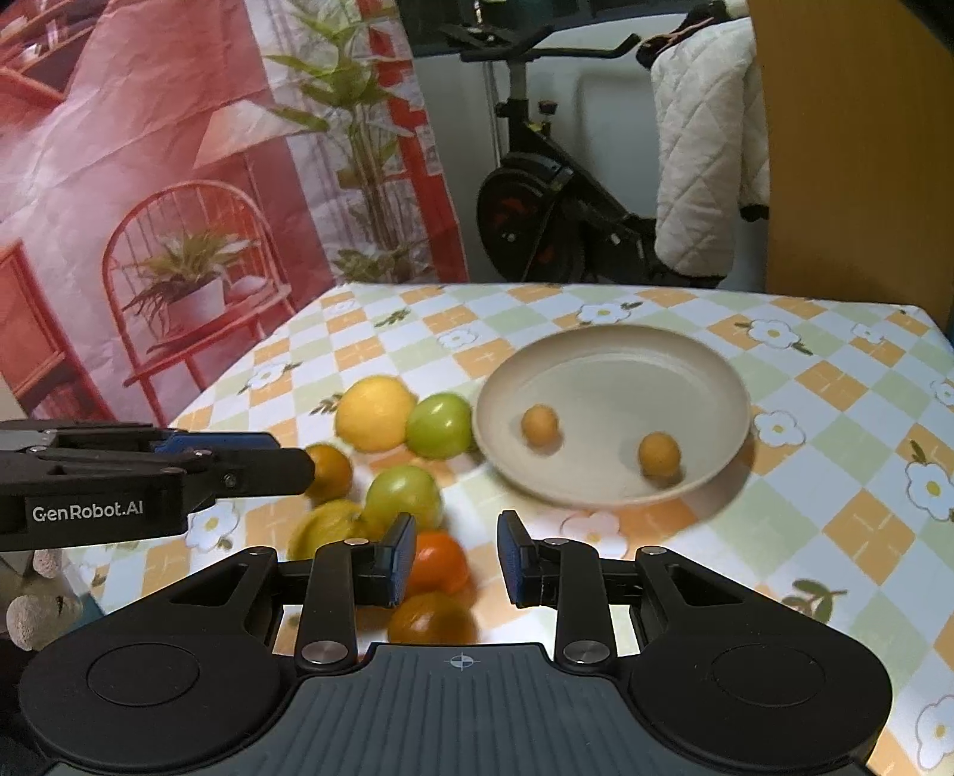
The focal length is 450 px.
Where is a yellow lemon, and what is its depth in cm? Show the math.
Pixel: (372, 413)
Edge pixels: (361, 452), (386, 375)
Span in pixels = √((386 - 361)² + (452 - 375)²) = 81 px
True span ≈ 6.0 cm
Depth = focal length × true span / span in pixels = 450 × 6.0 / 81 = 33.3 cm
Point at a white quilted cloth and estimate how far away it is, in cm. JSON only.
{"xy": [707, 82], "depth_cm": 49.2}
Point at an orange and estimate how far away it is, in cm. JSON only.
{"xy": [432, 618], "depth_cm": 18.8}
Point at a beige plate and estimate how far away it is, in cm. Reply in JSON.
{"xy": [614, 384], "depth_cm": 33.6}
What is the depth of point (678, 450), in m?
0.244
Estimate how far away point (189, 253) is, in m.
0.815
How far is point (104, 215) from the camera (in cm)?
64.8
